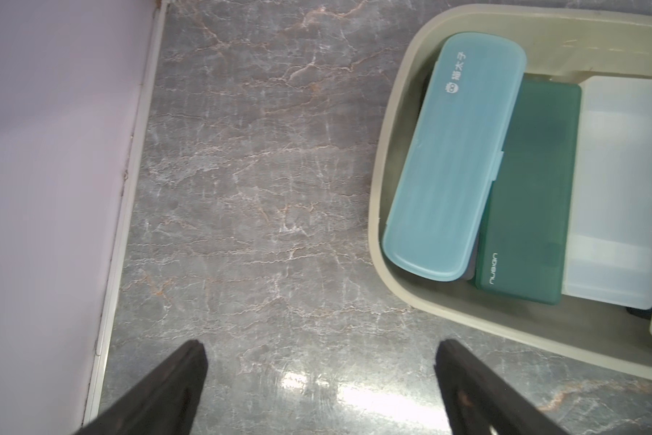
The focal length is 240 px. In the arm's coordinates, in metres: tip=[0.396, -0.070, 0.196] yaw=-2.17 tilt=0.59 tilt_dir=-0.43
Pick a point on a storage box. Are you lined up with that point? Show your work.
Storage box: at (577, 44)
Spot straight below the gripper: (334, 280)
Offset right in the image ≈ 0.225 m
Offset up in the image ≈ 0.206 m
Image right, in the arm's axes = (cos(yaw), sin(yaw)) = (cos(-2.17), sin(-2.17)) = (-0.564, -0.826)
Image up, in the arm's axes = (-sin(yaw), cos(yaw)) = (0.826, -0.564)
Move = offset right × image right + offset up × image up = 0.225 × (-0.564, -0.826) + 0.206 × (0.826, -0.564) = (0.043, -0.302) m
New position = tip + move = (0.396, -0.070) + (0.043, -0.302) = (0.439, -0.372) m
Distance to move = √(0.043² + (-0.302)²) = 0.305 m
Lined up (within 0.02 m)? 0.305 ≥ 0.02, so no
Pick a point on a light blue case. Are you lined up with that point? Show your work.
Light blue case: at (454, 156)
Spot straight below the gripper: (334, 280)
Offset right in the image ≈ 0.112 m
Offset up in the image ≈ 0.113 m
Image right, in the arm's axes = (cos(yaw), sin(yaw)) = (cos(-2.17), sin(-2.17)) = (-0.564, -0.826)
Image up, in the arm's axes = (-sin(yaw), cos(yaw)) = (0.826, -0.564)
Move = offset right × image right + offset up × image up = 0.112 × (-0.564, -0.826) + 0.113 × (0.826, -0.564) = (0.030, -0.156) m
New position = tip + move = (0.396, -0.070) + (0.030, -0.156) = (0.426, -0.226) m
Distance to move = √(0.030² + (-0.156)²) = 0.159 m
Lined up (within 0.02 m)? 0.159 ≥ 0.02, so no
